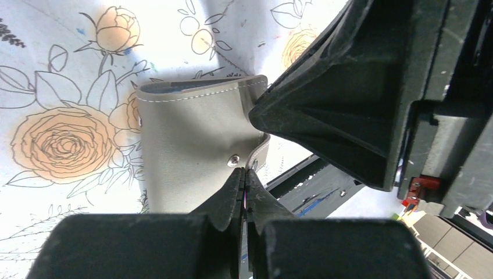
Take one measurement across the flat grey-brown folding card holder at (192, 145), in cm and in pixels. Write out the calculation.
Actual size: about 7.6 cm
Opposite edges: (142, 149), (269, 139)
Size in pixels = sqrt((269 - 142)^2 + (149 - 139)^2) = 127 px
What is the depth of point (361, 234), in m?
0.032
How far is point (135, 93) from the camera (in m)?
0.120
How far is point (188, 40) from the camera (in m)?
0.123
